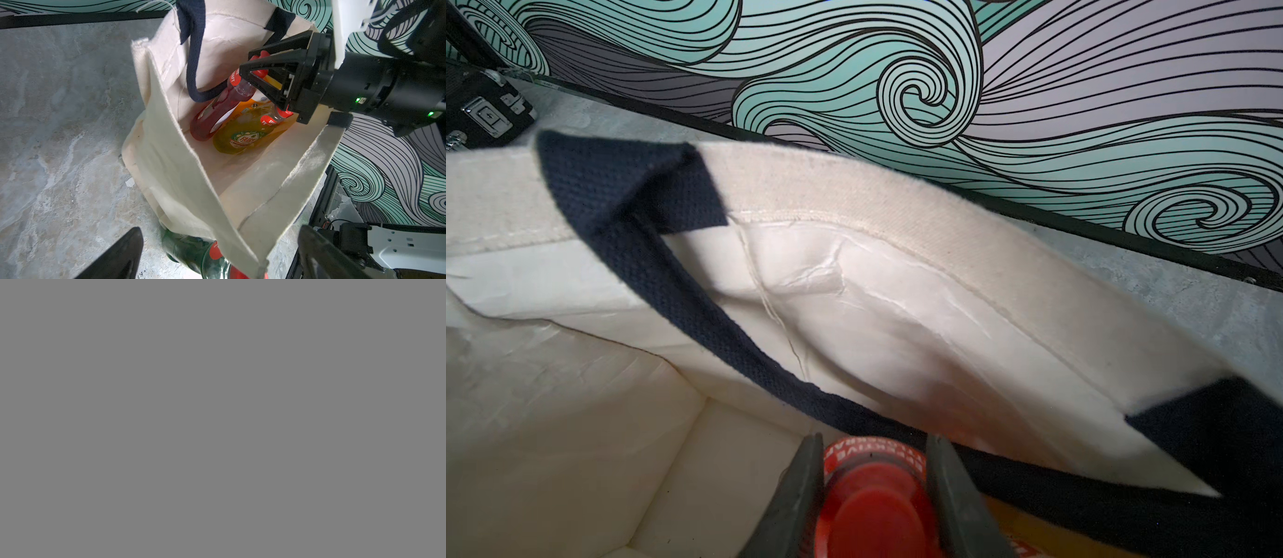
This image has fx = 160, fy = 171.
Prompt: Must the jaws be moved left so they line up with the red bottle at pixel (211, 118)? Format: JSON
Response: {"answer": true}

Prompt: how far away is the red bottle at pixel (211, 118) from the camera in this shot
In cm, please. Format: JSON
Response: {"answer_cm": 28.8}

Prompt: Find the left/right offset of the yellow-green Fairy bottle at pixel (243, 138) relative to the tips of the gripper. In cm, please. Format: JSON Count right as positive.
Response: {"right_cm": 4.8}

